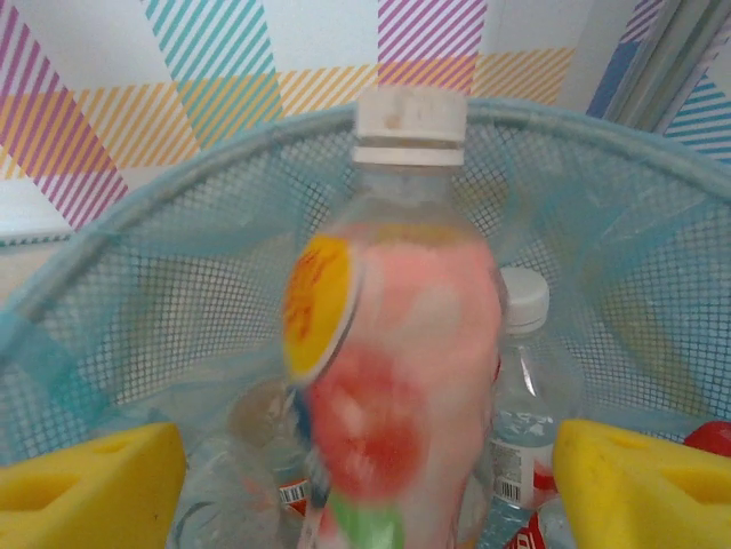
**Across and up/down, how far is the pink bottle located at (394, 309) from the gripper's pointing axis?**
Right 0.6 centimetres, up 2.2 centimetres.

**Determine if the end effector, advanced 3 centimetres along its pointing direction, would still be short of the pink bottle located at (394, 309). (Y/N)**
N.

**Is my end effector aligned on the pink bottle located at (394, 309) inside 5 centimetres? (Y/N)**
Y.

